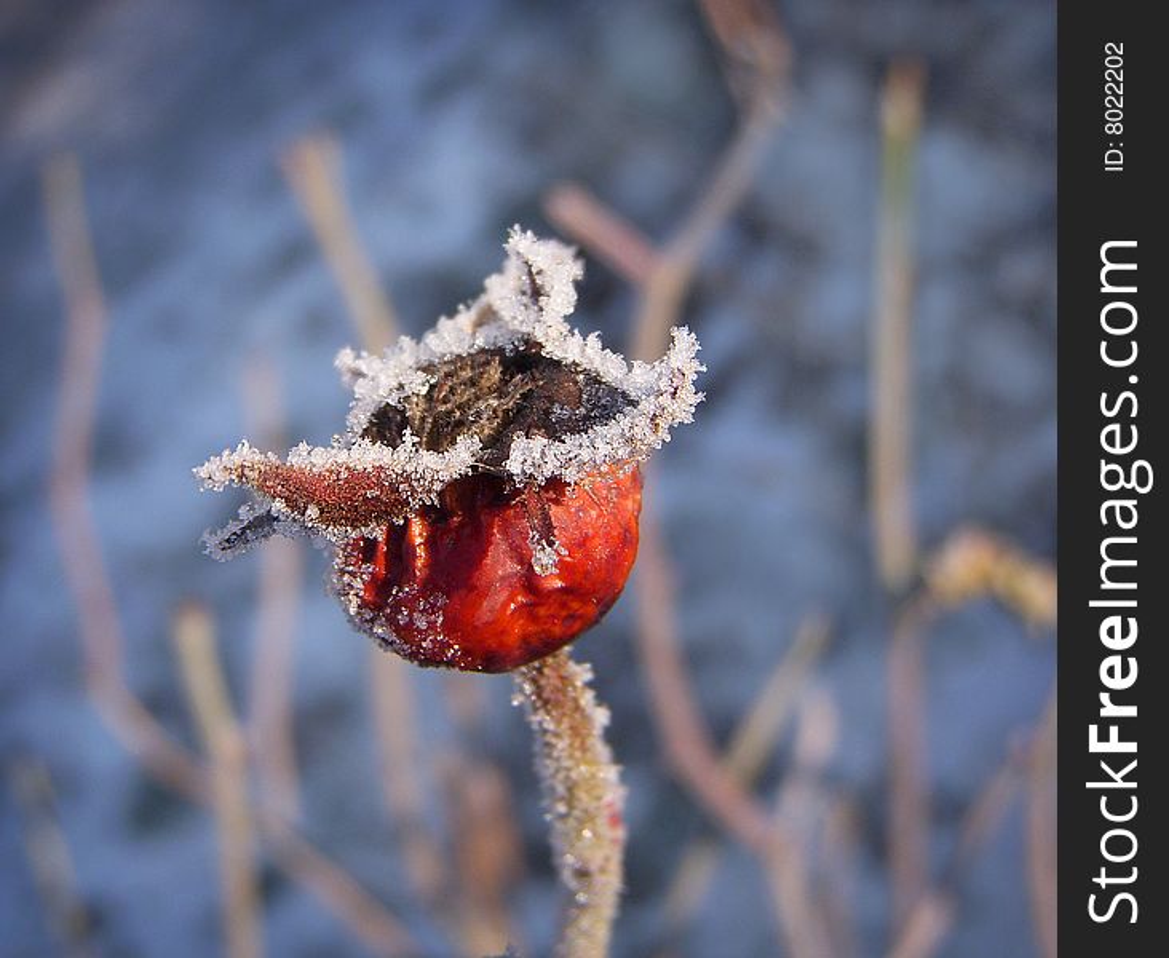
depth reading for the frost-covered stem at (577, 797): 10.5 cm
